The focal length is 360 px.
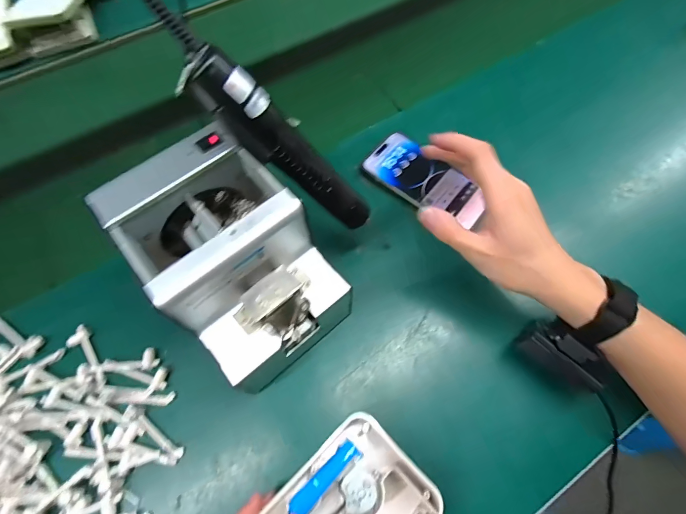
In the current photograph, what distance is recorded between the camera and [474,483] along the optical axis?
12.89 inches

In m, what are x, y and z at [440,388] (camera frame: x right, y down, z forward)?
(0.097, 0.131, 0.353)

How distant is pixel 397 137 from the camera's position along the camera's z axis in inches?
18.30

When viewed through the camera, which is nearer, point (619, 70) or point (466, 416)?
point (466, 416)

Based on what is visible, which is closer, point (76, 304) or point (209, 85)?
point (209, 85)

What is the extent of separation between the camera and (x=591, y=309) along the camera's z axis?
0.294 m

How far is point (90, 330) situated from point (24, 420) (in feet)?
0.301

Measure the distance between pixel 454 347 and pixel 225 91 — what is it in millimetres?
311

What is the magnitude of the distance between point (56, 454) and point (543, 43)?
2.673ft

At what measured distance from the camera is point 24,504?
0.997ft

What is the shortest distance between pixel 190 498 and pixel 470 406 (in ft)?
0.884

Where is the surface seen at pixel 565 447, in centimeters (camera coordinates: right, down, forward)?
(20.5, 17.5, 32.8)

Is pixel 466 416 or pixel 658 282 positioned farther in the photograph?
pixel 658 282

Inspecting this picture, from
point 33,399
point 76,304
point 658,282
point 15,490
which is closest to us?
point 15,490

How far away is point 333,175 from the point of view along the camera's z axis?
327 millimetres

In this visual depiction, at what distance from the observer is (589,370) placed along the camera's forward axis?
1.002 feet

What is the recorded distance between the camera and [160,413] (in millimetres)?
341

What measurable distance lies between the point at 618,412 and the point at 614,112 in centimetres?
43.5

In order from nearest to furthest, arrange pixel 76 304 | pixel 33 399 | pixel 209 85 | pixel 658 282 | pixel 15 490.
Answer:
pixel 209 85, pixel 15 490, pixel 33 399, pixel 76 304, pixel 658 282

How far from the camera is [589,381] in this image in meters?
0.310

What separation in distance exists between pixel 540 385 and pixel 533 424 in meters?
0.037

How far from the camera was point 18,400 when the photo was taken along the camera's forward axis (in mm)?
338

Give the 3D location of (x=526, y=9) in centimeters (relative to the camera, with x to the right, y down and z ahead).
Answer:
(31.4, -42.3, 60.7)
